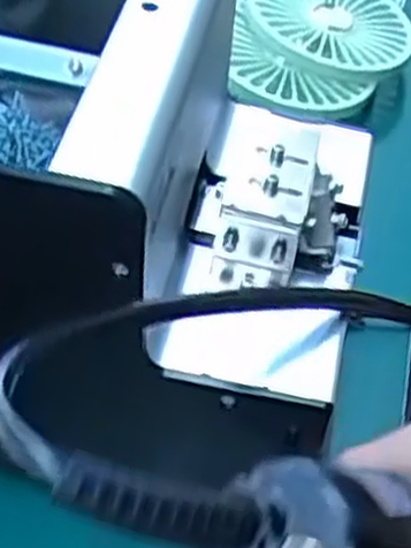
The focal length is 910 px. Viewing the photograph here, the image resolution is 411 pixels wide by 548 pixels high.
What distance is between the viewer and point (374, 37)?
0.474 m

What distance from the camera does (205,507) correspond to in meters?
0.166

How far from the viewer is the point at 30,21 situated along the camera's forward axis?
32.2cm

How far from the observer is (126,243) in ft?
0.725

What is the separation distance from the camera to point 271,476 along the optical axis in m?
0.181

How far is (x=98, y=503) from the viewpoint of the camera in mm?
158

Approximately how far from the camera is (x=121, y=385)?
0.258m

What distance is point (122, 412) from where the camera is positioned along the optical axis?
261 mm

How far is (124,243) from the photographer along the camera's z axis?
0.221m
